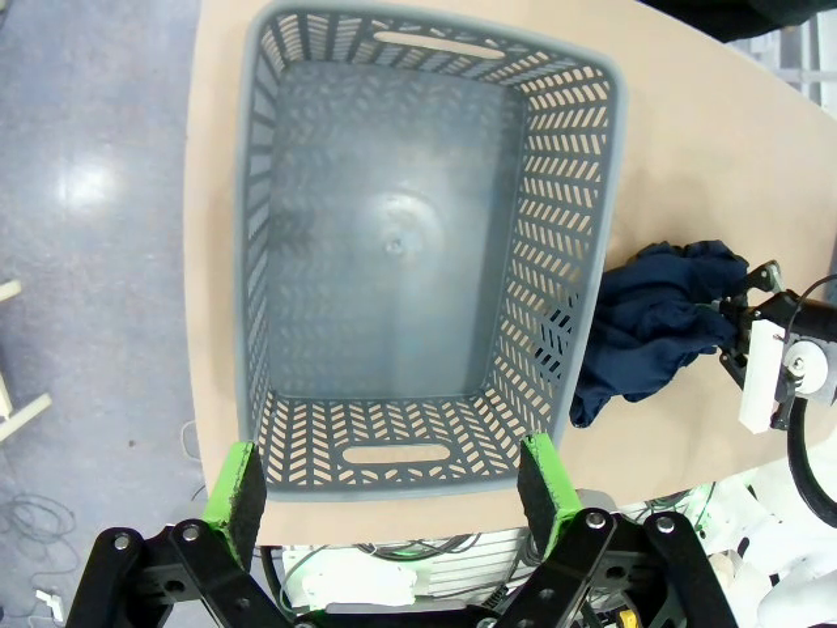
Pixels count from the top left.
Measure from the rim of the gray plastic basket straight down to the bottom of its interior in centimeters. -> 12.0 centimeters
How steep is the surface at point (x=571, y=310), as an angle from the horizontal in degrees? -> 89 degrees
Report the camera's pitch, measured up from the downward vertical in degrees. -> 24 degrees
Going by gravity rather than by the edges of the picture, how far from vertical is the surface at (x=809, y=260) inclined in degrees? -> 90 degrees
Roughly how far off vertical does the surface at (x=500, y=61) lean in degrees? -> 2 degrees
